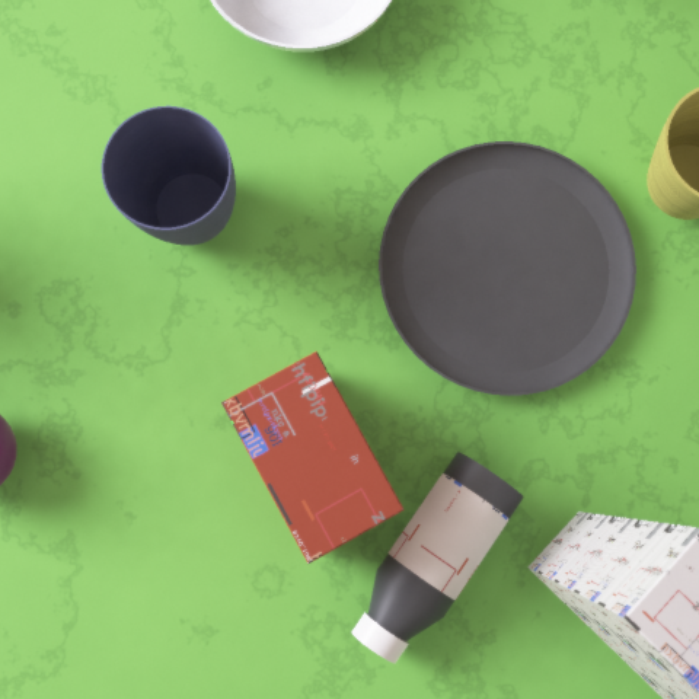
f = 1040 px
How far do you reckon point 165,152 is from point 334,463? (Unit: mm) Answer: 216 millimetres
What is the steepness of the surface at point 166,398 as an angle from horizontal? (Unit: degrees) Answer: 0°
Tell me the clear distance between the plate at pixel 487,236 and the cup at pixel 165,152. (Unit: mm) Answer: 89 millimetres
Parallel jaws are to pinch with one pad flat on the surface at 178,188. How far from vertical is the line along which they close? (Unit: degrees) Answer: 1°
